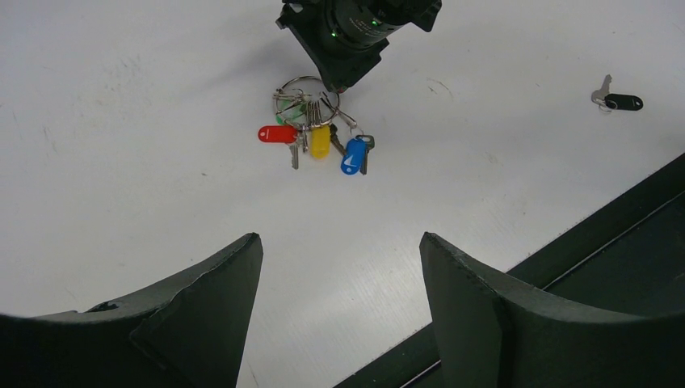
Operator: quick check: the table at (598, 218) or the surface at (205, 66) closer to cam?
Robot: the table at (598, 218)
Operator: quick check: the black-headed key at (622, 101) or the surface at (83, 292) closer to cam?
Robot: the surface at (83, 292)
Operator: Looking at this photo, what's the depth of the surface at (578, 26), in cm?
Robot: ~49.3 centimetres
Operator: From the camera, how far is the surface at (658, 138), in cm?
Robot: ~43.2 centimetres
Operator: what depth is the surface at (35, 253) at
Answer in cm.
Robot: ~38.3 centimetres
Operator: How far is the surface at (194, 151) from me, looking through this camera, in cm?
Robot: ~42.5 centimetres
